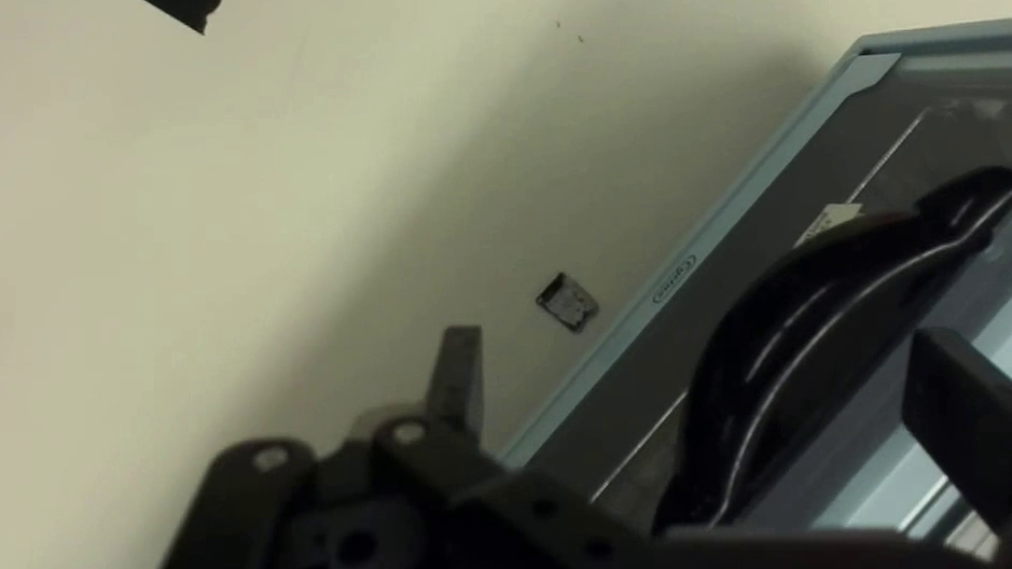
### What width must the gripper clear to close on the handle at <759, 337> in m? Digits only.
0.037

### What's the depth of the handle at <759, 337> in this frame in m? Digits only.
0.197

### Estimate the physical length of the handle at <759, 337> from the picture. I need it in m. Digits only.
0.110

